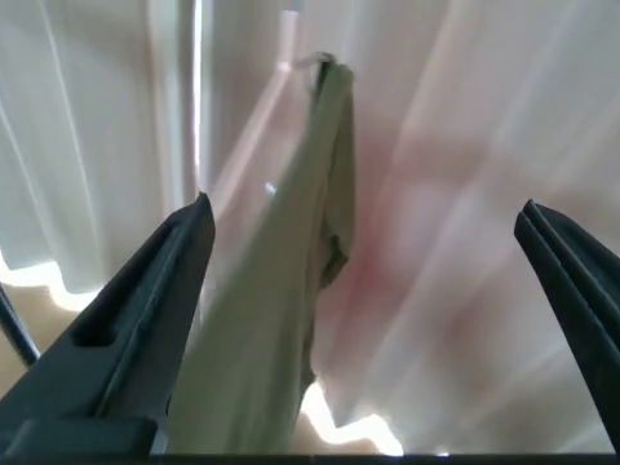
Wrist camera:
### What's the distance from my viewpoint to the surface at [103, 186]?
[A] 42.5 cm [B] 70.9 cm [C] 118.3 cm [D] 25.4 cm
B

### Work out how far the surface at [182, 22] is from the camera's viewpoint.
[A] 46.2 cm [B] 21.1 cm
A

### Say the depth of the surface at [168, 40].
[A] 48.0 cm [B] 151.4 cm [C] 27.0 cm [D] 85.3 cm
A

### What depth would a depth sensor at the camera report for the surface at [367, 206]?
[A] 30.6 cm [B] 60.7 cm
B

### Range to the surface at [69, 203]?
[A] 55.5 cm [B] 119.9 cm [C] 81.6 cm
C

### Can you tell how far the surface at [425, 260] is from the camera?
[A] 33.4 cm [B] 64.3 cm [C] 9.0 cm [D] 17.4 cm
B

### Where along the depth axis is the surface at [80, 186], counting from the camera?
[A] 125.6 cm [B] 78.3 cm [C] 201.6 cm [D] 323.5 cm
B

